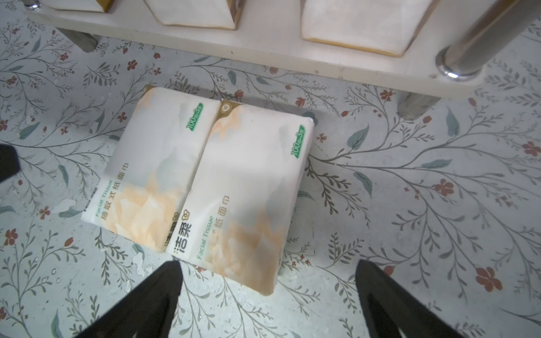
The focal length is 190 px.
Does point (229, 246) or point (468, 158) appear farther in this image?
point (468, 158)

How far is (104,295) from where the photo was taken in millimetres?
201

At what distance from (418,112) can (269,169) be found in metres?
0.169

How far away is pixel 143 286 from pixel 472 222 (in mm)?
261

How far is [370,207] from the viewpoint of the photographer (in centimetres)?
19.1

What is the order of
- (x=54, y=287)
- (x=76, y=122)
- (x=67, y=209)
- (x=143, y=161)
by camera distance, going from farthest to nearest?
(x=76, y=122), (x=67, y=209), (x=54, y=287), (x=143, y=161)

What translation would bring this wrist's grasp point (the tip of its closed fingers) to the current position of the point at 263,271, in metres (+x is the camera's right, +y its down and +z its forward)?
(-0.004, 0.020, 0.040)

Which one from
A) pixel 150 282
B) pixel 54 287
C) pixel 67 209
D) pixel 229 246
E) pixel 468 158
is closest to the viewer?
pixel 150 282

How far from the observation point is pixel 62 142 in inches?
10.28

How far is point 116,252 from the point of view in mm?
213

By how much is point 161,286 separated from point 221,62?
0.256 metres

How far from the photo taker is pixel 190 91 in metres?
0.256

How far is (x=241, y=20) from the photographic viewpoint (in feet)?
0.611

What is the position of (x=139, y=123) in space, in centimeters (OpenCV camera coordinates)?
(-12.4, -3.8, 18.3)

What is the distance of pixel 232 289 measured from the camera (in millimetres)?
187

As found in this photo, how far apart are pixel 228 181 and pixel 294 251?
97mm

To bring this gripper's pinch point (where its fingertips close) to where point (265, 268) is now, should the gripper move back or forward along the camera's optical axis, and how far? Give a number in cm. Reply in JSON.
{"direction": "forward", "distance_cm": 4.1}

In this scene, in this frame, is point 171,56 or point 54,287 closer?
point 54,287

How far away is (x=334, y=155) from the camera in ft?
0.686

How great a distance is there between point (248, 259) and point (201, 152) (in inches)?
3.67

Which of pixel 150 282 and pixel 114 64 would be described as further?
pixel 114 64

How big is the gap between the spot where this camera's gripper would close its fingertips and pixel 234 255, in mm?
52

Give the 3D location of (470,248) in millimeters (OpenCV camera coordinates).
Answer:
(184, 70, 171)

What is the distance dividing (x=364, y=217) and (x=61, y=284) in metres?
0.337

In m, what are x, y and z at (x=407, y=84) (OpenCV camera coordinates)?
(0.116, -0.063, 0.156)

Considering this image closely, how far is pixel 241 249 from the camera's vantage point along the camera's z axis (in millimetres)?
139

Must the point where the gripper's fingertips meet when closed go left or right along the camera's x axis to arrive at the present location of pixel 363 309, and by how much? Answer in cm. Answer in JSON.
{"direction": "right", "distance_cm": 4.5}
